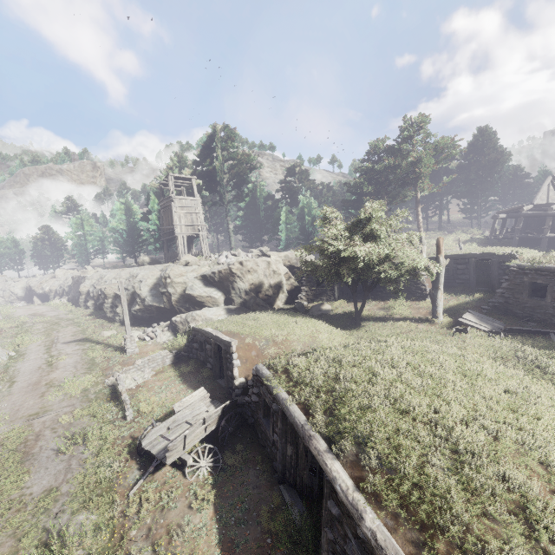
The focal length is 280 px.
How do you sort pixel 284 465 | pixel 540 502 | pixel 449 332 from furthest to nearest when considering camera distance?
pixel 449 332 > pixel 284 465 > pixel 540 502

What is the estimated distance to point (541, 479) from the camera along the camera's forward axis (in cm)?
468

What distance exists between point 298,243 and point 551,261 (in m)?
27.5

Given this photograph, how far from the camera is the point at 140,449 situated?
10125mm

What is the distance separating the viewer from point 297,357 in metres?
9.57

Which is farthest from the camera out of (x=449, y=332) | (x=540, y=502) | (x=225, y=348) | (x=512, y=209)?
(x=512, y=209)

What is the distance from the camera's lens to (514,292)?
14828 mm

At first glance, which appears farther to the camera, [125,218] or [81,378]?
[125,218]

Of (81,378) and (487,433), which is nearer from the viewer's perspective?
(487,433)

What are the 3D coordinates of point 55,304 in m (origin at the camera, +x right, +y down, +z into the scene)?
(-28.92, 3.57, 36.22)

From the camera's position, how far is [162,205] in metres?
29.8

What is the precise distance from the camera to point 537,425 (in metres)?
5.74

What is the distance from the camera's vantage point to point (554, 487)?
4.55 m

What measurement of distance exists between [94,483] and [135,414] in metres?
3.34

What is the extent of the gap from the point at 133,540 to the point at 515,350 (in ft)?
50.7

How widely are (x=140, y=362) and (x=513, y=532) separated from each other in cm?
1581

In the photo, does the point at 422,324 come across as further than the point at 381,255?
Yes

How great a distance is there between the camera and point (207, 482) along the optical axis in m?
8.68

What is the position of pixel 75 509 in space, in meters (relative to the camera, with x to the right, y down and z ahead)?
(-5.77, 6.61, 7.90)

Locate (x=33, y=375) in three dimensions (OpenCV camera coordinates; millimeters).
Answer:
(-13615, 5489, 15477)

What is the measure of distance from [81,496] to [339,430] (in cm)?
813

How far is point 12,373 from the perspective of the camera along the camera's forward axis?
52.7ft

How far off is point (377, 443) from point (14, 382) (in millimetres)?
18712
